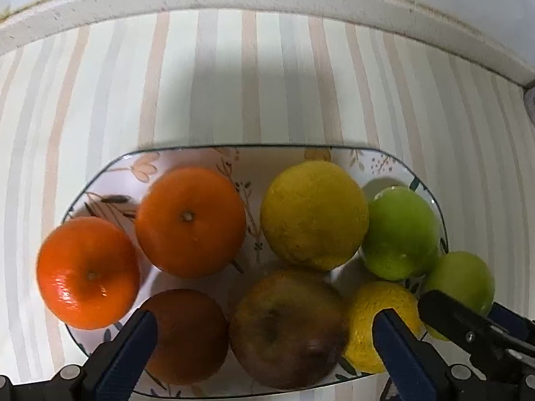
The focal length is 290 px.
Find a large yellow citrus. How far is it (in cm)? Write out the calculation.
Pixel: (314, 214)
Opposite edges: (290, 263), (339, 166)
Span in the image = √((339 - 290)² + (263 - 166)²) = 109 px
Actual span ≈ 5.8 cm
Depth = focal length · actual span / span in the image = 290 · 5.8 / 109 = 15.4 cm
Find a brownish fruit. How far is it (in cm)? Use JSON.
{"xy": [286, 327], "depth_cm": 12.7}
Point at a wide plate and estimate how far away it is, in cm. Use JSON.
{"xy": [147, 165], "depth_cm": 17.4}
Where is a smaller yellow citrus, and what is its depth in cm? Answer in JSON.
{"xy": [362, 328], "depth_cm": 15.1}
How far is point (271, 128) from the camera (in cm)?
21.0
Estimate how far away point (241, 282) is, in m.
0.190
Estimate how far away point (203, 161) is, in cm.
17.8
